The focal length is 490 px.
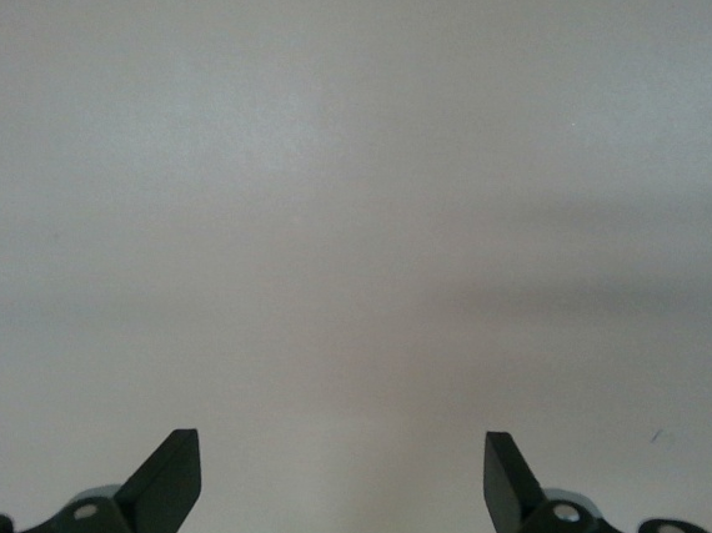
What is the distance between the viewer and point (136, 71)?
0.537 metres

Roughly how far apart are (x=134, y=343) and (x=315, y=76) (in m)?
0.388

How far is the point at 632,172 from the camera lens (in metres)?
0.506

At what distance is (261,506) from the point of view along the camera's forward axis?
0.642m

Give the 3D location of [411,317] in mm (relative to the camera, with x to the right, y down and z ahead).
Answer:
(66, 60, 568)

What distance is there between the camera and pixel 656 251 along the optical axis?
523 mm

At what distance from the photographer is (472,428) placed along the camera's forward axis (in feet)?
2.020

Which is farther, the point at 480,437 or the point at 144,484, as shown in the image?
the point at 480,437

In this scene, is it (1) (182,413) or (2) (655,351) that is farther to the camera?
(1) (182,413)

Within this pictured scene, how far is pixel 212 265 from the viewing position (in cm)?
57.7

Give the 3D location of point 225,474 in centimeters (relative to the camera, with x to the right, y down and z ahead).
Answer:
(-17.2, 27.5, 63.5)

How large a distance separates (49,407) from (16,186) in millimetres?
284

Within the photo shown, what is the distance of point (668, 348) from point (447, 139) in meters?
0.354

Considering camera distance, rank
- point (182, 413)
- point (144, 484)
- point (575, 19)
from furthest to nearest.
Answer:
point (182, 413) → point (575, 19) → point (144, 484)

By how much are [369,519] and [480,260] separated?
1.234ft

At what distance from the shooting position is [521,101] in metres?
0.506

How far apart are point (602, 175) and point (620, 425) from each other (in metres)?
0.303

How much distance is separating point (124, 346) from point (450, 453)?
1.414ft

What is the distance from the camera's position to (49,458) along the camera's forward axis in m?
0.655

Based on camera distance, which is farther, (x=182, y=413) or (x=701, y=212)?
(x=182, y=413)

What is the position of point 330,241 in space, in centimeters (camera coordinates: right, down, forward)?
(-2.9, -2.8, 55.8)

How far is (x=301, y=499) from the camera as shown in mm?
636

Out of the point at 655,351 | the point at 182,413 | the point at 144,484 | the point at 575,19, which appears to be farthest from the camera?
the point at 182,413
